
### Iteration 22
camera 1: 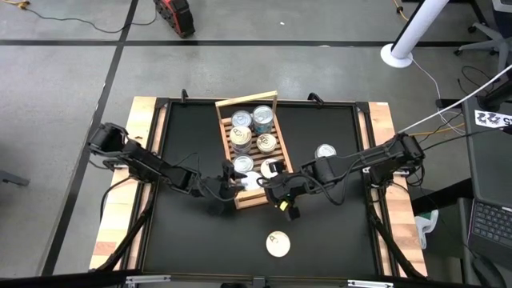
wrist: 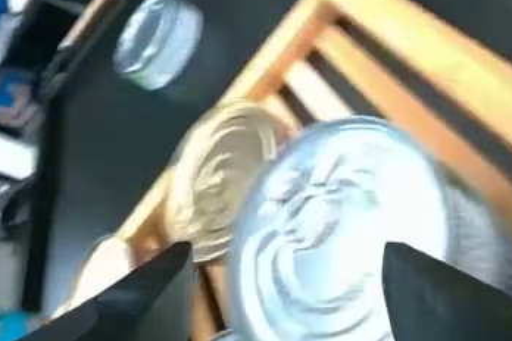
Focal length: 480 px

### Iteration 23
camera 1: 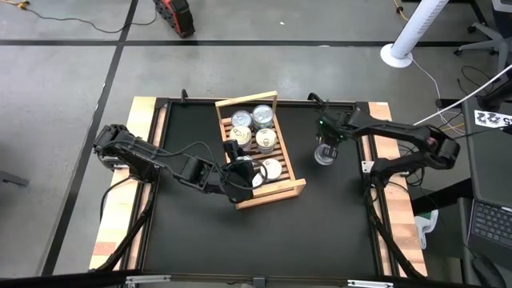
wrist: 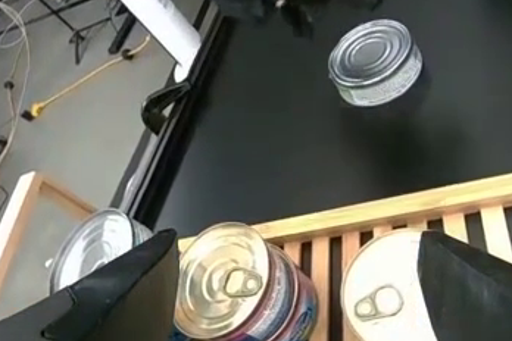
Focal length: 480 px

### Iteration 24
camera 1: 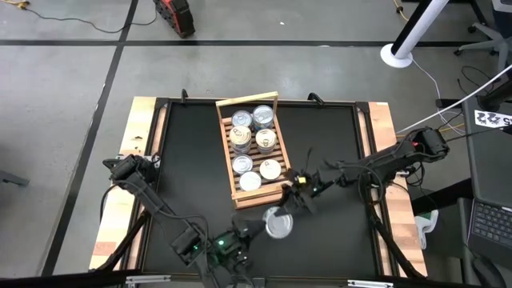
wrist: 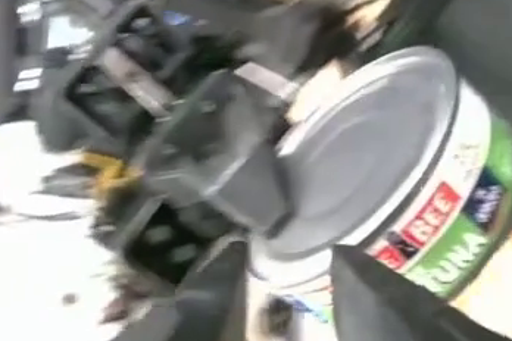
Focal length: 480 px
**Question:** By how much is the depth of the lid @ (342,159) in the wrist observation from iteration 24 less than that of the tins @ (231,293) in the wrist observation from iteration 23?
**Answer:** 5.3 inches

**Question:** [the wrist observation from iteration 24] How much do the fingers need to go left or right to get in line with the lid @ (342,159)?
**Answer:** right: 1.0 inches

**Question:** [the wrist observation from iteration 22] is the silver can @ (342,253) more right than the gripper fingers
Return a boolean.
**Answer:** true

